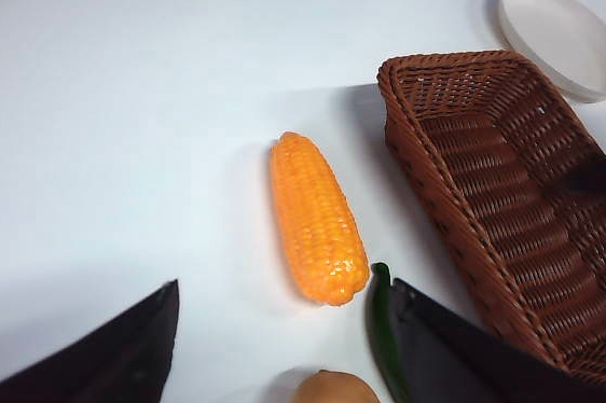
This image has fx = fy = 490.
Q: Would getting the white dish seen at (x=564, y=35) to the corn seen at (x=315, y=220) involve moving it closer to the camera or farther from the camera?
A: Closer
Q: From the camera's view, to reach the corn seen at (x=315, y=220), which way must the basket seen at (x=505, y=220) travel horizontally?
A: Left
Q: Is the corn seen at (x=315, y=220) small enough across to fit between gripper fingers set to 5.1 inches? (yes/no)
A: Yes
